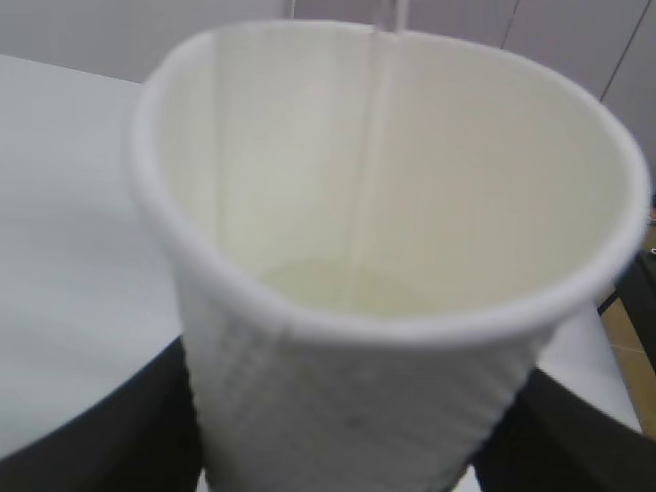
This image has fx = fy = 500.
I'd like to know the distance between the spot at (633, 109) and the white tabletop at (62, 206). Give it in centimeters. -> 155.5 cm
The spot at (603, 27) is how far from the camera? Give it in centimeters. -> 132.3 cm
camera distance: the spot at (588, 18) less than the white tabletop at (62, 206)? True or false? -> false
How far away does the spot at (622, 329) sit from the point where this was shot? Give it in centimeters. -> 30.9 cm
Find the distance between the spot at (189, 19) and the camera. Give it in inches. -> 19.9 in
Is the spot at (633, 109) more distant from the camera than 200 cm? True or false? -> false
